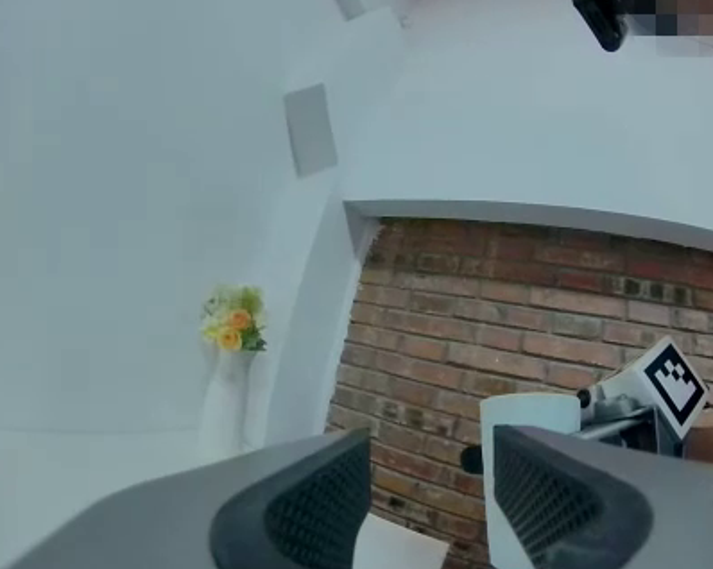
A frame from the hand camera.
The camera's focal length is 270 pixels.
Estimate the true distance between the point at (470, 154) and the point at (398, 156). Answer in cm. 18.7 cm.
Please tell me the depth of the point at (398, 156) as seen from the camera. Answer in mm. 671 mm.
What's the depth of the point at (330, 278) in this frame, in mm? 706 mm.
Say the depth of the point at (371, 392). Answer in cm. 65.1 cm.
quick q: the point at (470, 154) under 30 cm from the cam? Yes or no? No.
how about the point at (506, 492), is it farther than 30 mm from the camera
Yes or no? Yes.
